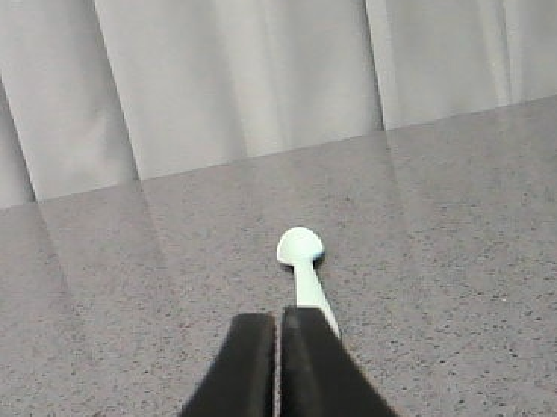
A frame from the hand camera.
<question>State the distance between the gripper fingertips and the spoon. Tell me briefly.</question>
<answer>Right now, the spoon is 15.5 inches from the gripper tips.</answer>
